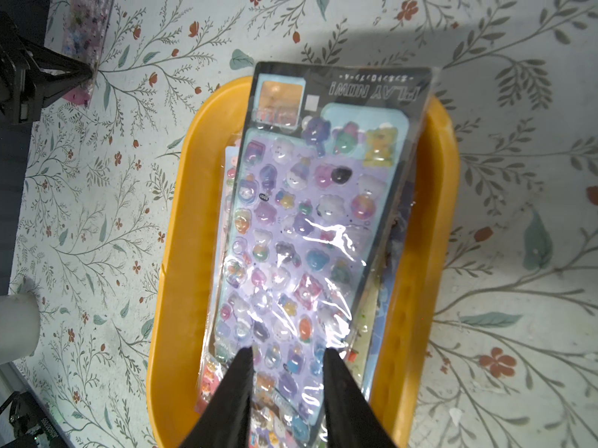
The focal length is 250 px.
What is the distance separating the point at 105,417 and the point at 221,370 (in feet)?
0.845

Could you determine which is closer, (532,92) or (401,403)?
(401,403)

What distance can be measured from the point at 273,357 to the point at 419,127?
5.49 inches

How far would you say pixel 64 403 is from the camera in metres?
0.352

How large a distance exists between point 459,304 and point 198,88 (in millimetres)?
286

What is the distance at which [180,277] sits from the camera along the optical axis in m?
0.181

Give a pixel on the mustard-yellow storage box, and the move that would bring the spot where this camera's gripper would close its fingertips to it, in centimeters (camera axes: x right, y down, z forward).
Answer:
[182,232], offset (-8.0, -4.3, 8.1)

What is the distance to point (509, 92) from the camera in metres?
0.149

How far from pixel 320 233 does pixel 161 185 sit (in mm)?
224

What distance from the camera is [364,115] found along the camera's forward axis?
11.7 centimetres

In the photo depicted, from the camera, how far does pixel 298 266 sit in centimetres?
14.3

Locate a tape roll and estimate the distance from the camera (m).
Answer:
(8, 330), 0.360 m

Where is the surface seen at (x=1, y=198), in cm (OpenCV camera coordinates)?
(-57.2, -4.5, 45.9)

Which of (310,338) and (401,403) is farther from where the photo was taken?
(310,338)

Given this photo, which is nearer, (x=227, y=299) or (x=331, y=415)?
(x=331, y=415)

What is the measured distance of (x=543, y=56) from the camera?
14.3 centimetres

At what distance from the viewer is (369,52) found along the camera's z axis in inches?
7.21

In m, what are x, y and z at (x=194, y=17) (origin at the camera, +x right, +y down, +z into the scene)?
(-0.112, -0.207, 0.262)

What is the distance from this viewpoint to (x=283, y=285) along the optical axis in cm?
14.8
